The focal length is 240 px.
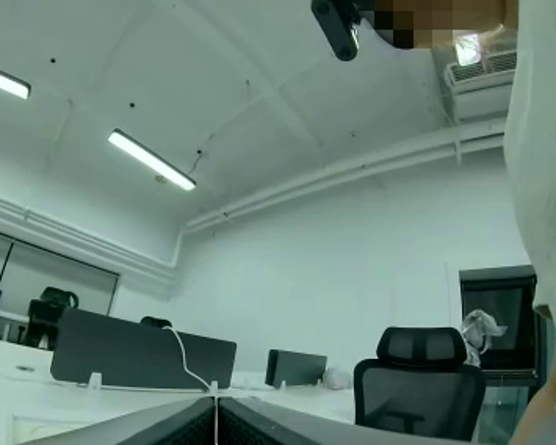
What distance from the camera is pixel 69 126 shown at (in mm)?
2489

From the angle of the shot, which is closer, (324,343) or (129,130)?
(324,343)

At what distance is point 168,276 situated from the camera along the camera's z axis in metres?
3.76

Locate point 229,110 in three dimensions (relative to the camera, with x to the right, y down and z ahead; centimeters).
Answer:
(-51.1, -133.1, 274.8)

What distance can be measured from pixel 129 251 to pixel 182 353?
9.766ft

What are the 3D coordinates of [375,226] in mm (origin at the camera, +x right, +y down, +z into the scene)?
(1036, 16, 2597)

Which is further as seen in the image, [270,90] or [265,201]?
[265,201]

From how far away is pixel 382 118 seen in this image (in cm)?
273.0

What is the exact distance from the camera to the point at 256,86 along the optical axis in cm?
245.7

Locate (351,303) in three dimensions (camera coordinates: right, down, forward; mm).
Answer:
(756, 765, 2295)

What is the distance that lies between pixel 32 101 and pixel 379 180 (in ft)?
14.55

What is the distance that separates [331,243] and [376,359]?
189.1 cm

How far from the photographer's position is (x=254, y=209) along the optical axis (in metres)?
3.45

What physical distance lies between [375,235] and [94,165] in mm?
4046

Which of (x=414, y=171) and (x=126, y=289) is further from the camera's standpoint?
(x=126, y=289)

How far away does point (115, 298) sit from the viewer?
307.4cm

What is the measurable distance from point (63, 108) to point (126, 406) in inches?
140.42

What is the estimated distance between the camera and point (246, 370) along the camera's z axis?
94.75 inches

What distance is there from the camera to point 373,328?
6.786 ft

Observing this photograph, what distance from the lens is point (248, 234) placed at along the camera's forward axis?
11.610ft

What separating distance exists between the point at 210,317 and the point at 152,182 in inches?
94.09
